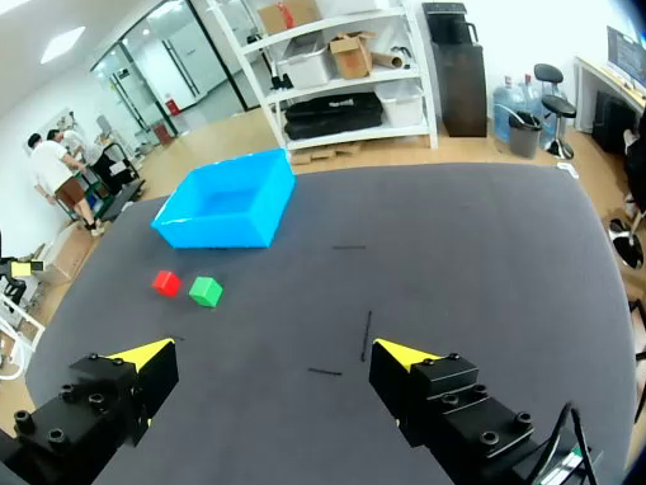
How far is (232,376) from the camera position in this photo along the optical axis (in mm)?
269

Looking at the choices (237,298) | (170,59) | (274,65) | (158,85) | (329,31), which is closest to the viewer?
(237,298)

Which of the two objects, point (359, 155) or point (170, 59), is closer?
point (359, 155)

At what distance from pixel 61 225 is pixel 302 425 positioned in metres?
4.731

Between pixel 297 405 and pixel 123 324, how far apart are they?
1.157 ft

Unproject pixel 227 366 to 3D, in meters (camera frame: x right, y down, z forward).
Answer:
(-0.109, 0.147, 0.279)

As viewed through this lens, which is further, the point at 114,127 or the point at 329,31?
the point at 114,127

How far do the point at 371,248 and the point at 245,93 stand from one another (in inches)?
147.98

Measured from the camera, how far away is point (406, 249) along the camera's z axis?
32.7 cm

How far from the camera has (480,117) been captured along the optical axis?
4.982ft

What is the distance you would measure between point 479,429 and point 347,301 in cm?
25.6

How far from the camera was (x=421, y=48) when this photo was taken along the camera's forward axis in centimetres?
119.8

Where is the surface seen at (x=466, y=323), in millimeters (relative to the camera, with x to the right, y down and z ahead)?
(152, 81, 243)

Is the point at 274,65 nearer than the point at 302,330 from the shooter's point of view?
No

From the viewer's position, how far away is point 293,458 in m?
0.193

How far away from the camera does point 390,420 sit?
0.660 feet

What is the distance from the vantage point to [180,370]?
0.285 m

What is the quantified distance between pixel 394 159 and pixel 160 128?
3813 millimetres

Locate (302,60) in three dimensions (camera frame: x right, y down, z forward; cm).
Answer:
(-7.9, -109.9, 135.0)

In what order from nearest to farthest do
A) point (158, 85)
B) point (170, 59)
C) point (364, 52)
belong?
point (364, 52)
point (170, 59)
point (158, 85)

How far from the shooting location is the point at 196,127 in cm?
364.3

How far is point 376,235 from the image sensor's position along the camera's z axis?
35.6 cm

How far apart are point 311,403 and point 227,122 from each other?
377.6cm
